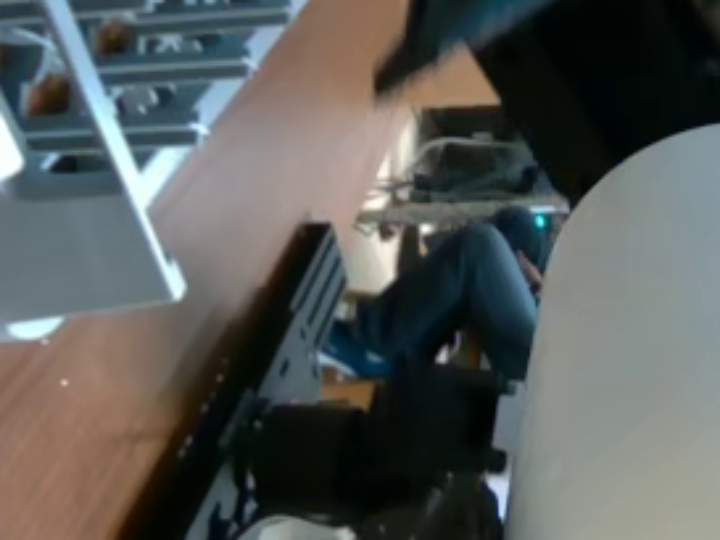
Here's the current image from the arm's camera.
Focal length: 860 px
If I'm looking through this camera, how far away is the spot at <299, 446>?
about 48.9 cm
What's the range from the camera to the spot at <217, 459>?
about 49.4 cm
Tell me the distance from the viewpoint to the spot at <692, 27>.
about 18.7 cm
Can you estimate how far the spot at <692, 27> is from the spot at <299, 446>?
about 35.5 cm
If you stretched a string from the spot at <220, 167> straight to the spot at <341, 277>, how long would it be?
about 17.9 cm
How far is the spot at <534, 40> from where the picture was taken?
about 19.8 cm
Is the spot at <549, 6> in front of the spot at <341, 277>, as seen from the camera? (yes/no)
yes
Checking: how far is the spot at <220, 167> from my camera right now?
about 54.3 cm
